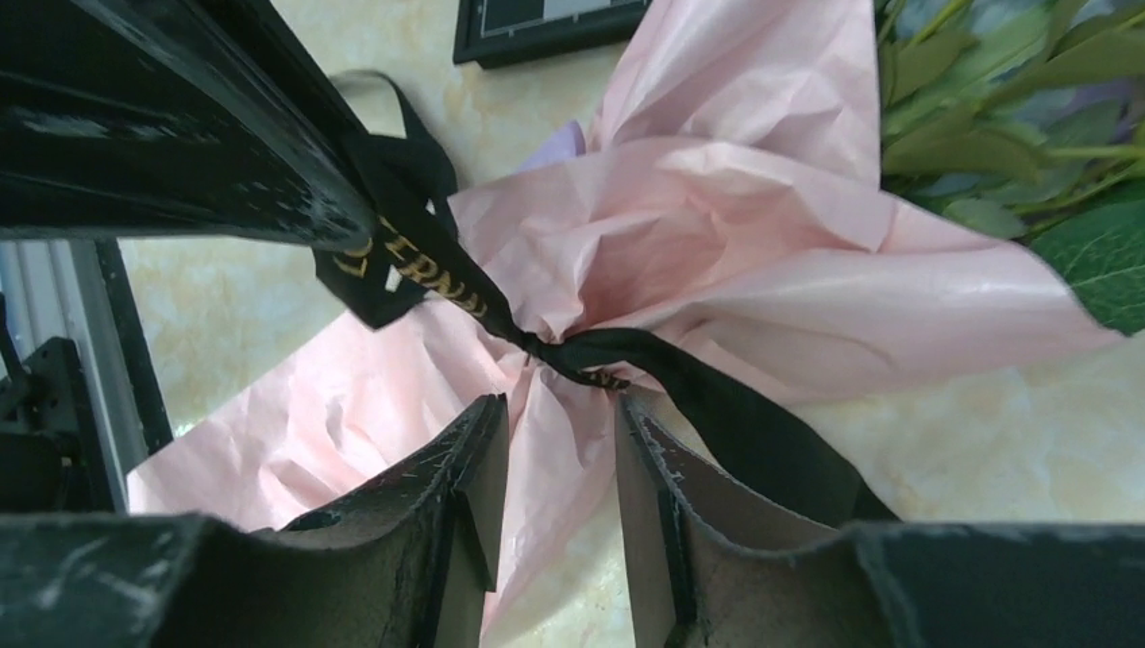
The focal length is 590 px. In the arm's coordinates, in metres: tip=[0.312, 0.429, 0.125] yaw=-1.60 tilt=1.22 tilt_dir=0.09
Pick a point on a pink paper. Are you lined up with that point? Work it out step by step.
Pink paper: pixel (717, 235)
Where the gripper would land, going straight down: (643, 455)
Offset right in the picture ≈ 0.042 m
Offset up in the picture ≈ 0.061 m
Picture right, in the arm's axes = (cos(yaw), sin(yaw)) = (cos(-1.60), sin(-1.60)) = (-0.029, -1.000)
Picture up, in the arm's axes = (-sin(yaw), cos(yaw)) = (1.000, -0.029)
Move = offset right · picture right + offset up · picture up = 0.042 · (-0.029, -1.000) + 0.061 · (1.000, -0.029) = (0.060, -0.044) m
New position = tip + move = (0.312, 0.429) + (0.060, -0.044) = (0.372, 0.385) m
Distance to move = √(0.060² + (-0.044)²) = 0.074 m
Lined up (within 0.02 m)? 0.074 ≥ 0.02, so no
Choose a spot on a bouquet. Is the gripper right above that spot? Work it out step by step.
Bouquet: pixel (1012, 74)
Where the gripper would land, going straight down: (643, 455)
Offset right in the picture ≈ 0.124 m
Offset up in the picture ≈ 0.088 m
Picture right, in the arm's axes = (cos(yaw), sin(yaw)) = (cos(-1.60), sin(-1.60)) = (-0.029, -1.000)
Picture up, in the arm's axes = (-sin(yaw), cos(yaw)) = (1.000, -0.029)
Move = offset right · picture right + offset up · picture up = 0.124 · (-0.029, -1.000) + 0.088 · (1.000, -0.029) = (0.084, -0.127) m
New position = tip + move = (0.312, 0.429) + (0.084, -0.127) = (0.396, 0.302) m
Distance to move = √(0.084² + (-0.127)²) = 0.152 m
Lined up (within 0.02 m)? 0.152 ≥ 0.02, so no
